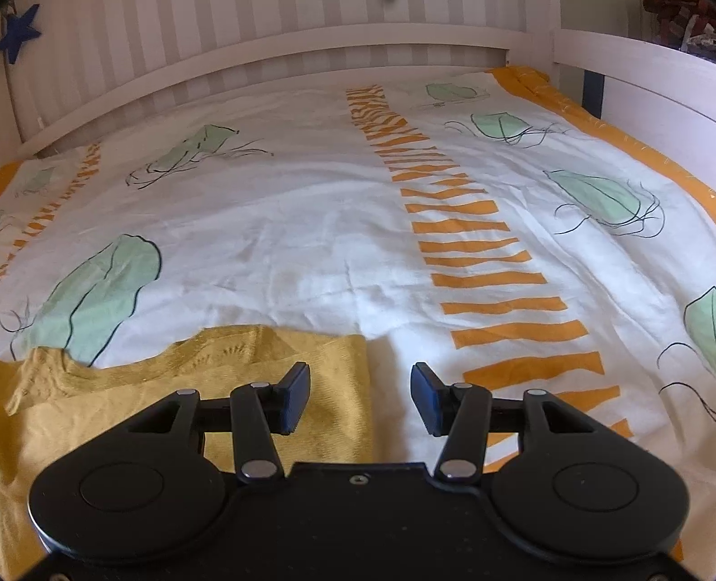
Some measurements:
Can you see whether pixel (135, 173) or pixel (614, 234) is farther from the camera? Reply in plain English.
The more distant is pixel (135, 173).

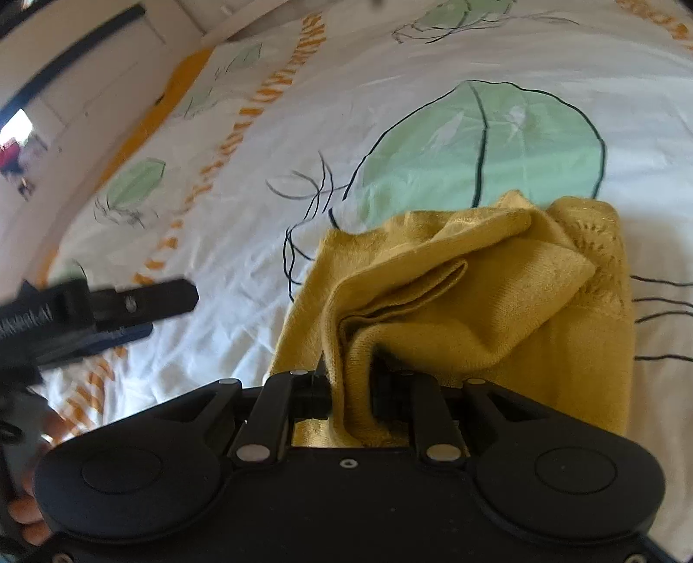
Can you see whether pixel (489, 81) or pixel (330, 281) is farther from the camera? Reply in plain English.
The more distant is pixel (489, 81).

